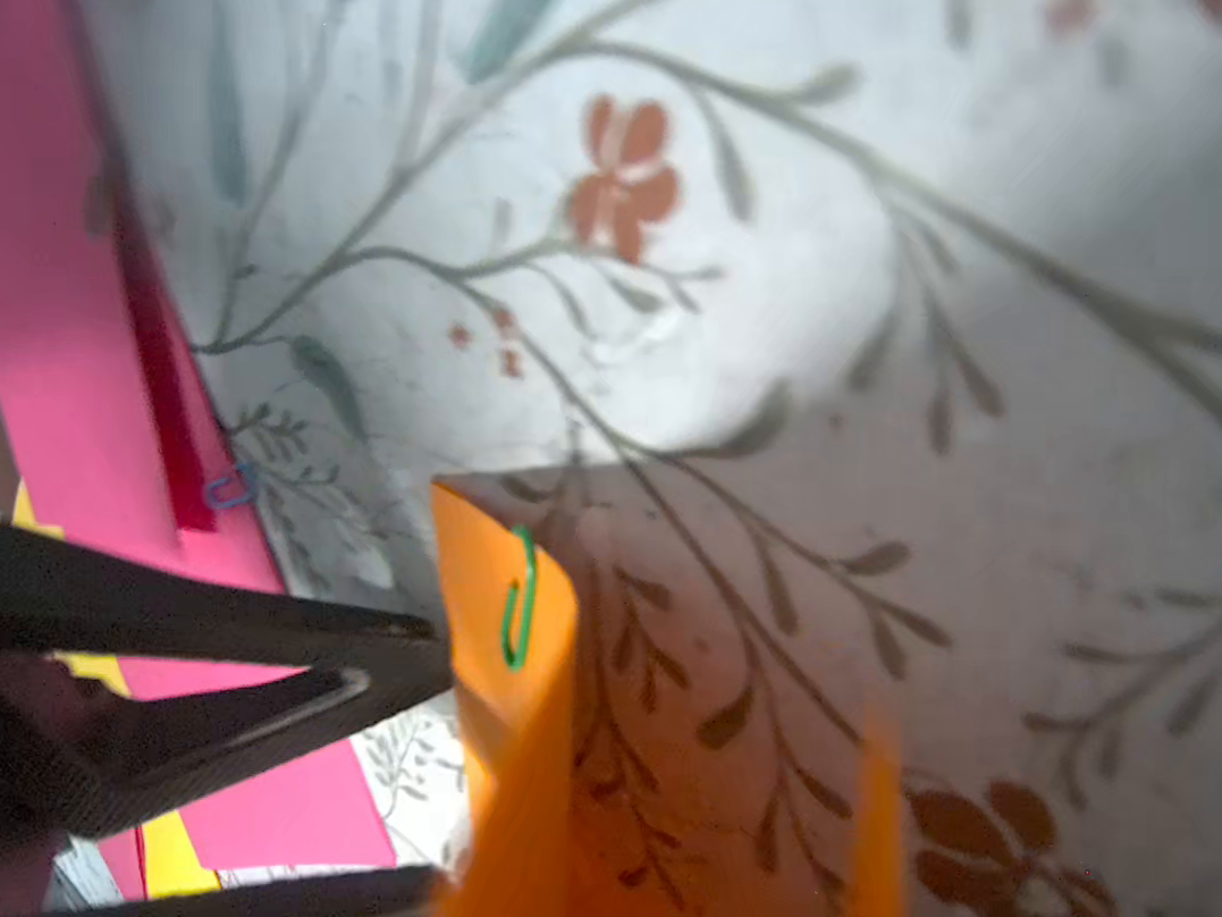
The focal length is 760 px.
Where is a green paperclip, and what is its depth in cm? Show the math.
Location: (519, 587)
Edge pixels: (510, 670), (529, 532)
Size in the image = √((529 - 510)² + (670 - 532)²) = 139 px
Real size ≈ 2.0 cm
Distance = focal length × real size / size in the image = 760 × 2.0 / 139 = 10.9 cm
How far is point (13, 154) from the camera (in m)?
0.189
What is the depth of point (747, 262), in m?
0.074
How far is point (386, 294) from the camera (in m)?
0.113
